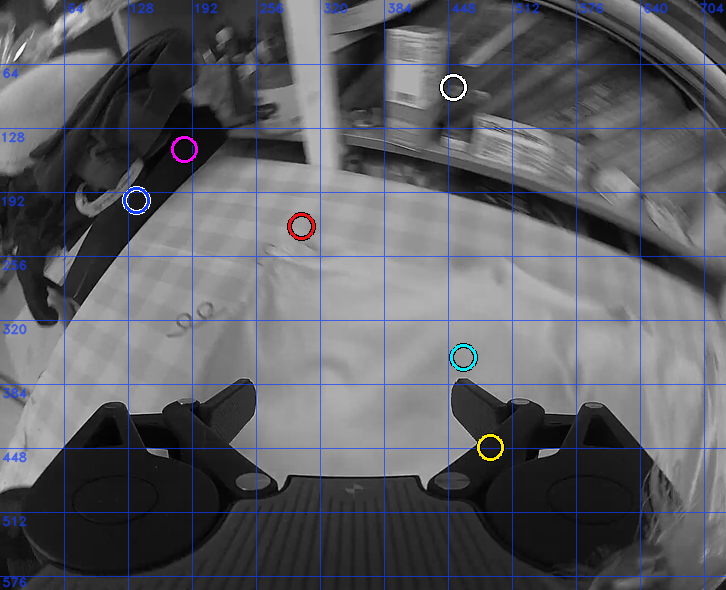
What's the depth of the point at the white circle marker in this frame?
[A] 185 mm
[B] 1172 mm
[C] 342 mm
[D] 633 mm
C
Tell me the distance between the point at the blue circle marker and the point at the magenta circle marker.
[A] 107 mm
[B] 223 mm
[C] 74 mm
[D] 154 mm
A
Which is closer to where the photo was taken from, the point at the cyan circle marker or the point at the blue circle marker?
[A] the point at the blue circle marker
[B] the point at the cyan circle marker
B
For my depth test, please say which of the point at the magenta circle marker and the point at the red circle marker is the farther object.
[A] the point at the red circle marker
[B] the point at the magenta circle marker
B
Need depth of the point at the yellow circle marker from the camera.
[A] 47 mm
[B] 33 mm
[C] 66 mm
C
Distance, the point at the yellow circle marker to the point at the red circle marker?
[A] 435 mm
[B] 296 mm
B
